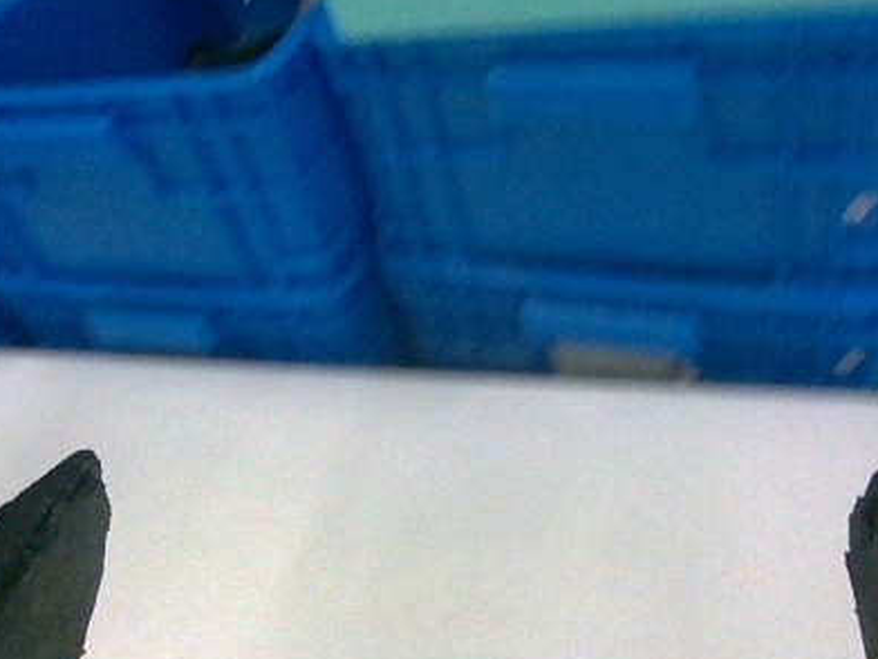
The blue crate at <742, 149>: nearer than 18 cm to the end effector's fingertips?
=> No.
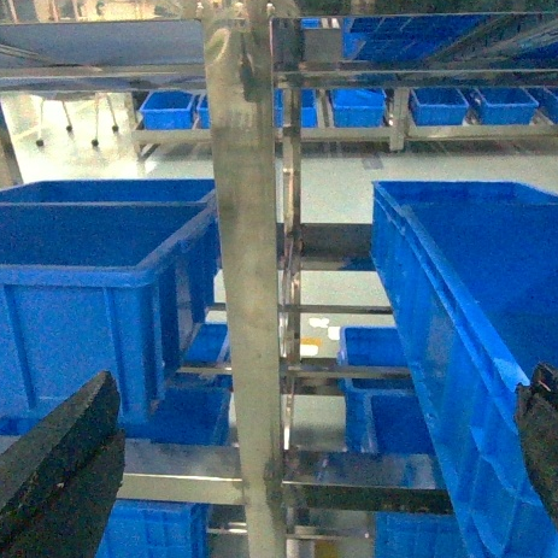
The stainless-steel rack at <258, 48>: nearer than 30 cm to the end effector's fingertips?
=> Yes.
